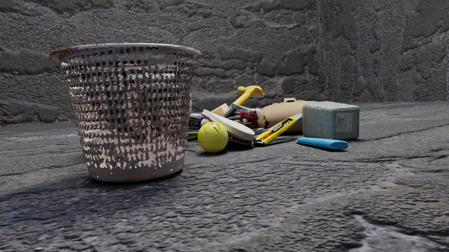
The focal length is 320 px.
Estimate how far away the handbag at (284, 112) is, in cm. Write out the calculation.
Edge pixels: (258, 126), (315, 101)
Actual size across the view ≈ 18.3 cm
Size in pixels = √((315 − 258)² + (126 − 101)²) = 62 px
Distance from the camera = focal length × actual size ÷ size in pixels = 320 × 18.3 ÷ 62 = 94.5 cm
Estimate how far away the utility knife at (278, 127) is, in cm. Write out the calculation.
Edge pixels: (254, 145), (300, 112)
Actual size across the view ≈ 13.8 cm
Size in pixels = √((300 − 254)² + (145 − 112)²) = 57 px
Distance from the camera = focal length × actual size ÷ size in pixels = 320 × 13.8 ÷ 57 = 77.5 cm
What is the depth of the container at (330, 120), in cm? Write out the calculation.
Edge pixels: (302, 118), (359, 122)
Actual size across the view ≈ 13.8 cm
Size in pixels = √((359 − 302)² + (122 − 118)²) = 57 px
Distance from the camera = focal length × actual size ÷ size in pixels = 320 × 13.8 ÷ 57 = 77.5 cm
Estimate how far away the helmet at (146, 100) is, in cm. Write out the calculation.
Edge pixels: (108, 104), (191, 104)
Actual size across the view ≈ 20.0 cm
Size in pixels = 191 − 108 = 83 px
Distance from the camera = focal length × actual size ÷ size in pixels = 320 × 20.0 ÷ 83 = 77.1 cm
